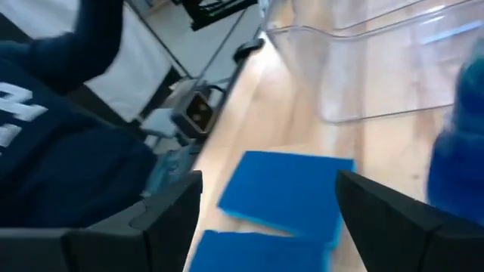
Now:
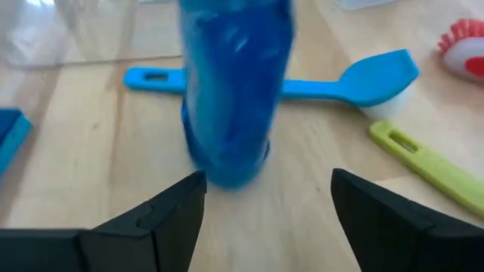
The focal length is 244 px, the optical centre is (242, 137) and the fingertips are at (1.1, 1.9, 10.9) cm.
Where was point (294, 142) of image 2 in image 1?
out of view
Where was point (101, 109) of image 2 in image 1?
[417, 160]
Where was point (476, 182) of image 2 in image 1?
out of view
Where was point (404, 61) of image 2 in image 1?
out of view
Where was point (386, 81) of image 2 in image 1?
out of view
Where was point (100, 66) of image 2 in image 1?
[402, 116]
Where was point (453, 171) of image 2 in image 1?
out of view
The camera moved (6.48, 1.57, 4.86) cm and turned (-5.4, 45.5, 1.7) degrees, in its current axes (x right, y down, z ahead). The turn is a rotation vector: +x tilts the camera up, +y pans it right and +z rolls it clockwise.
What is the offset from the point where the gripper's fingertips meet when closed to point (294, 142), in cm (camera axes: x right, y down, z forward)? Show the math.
In image 1: out of view, so can't triangulate
Estimated depth ≈ 17.0 cm
Right of the camera = (x - centre x) · depth / focal length = (294 - 242) · 17.0 / 244 = 3.6 cm
Down from the camera = (y - centre y) · depth / focal length = (142 - 137) · 17.0 / 244 = 0.3 cm
From the fingertips = (right, down, depth) - fingertips = (3.6, 0.3, 17.0) - (1.1, 1.9, 10.9) = (2.5, -1.6, 6.1) cm
Between the fingers? no
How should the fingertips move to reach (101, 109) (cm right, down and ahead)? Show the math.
In image 1: (417, 160)
Lens distortion: small
With the camera's turn undone = (417, 160) rotated by (5.4, -45.5, -1.7) degrees = (200, 132)
Shift in x = 200 - 101 = 99 px
Pixels from centre = 200 - 242 = -42 px
Depth = (focal length · move right - pixels from centre · move ahead) / shift = (244 · 6.48 - (-42) · 4.86) / 99 = (1581.12 - (-204.12)) / 99 = 1785.24 / 99 = 18.0 cm
Right of the camera = (x - centre x) · depth / focal length = (101 - 242) · 18.0 / 244 = -10.4 cm
Down from the camera = (y - centre y) · depth / focal length = (109 - 137) · 18.0 / 244 = -2.1 cm
From the fingertips = (right, down, depth) - fingertips = (-10.4, -2.1, 18.0) - (1.1, 1.9, 10.9) = (-11.5, -4.0, 7.1) cm
Between the fingers? no
